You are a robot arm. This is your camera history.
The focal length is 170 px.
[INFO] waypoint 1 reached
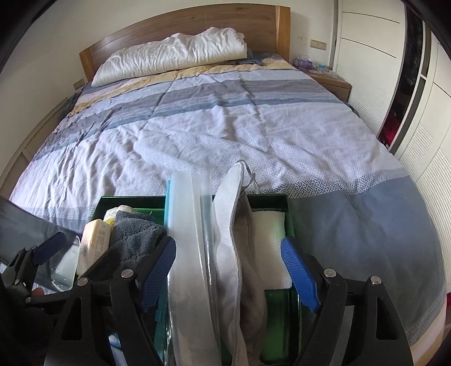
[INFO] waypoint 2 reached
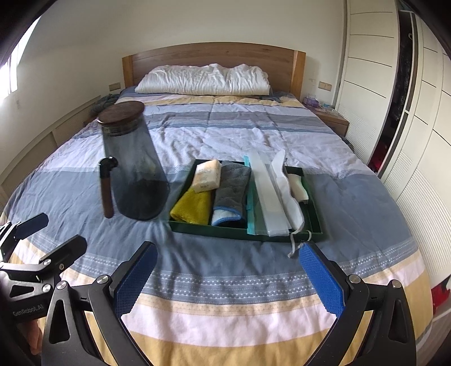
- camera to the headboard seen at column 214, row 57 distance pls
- 49.7 inches
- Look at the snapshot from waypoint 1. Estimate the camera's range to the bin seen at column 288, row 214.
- 8.2 inches
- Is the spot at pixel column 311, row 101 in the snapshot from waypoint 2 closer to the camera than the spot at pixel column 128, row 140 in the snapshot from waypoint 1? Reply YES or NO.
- NO
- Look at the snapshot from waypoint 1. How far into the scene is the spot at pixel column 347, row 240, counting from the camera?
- 7.5 inches
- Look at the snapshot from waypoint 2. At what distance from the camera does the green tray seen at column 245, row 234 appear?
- 12.2 inches
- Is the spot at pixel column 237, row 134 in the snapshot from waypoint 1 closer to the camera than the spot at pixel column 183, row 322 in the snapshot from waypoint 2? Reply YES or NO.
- NO
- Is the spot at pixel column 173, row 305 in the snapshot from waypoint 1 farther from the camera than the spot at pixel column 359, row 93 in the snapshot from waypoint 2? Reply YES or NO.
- NO
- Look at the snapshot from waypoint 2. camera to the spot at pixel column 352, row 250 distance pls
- 11.4 inches
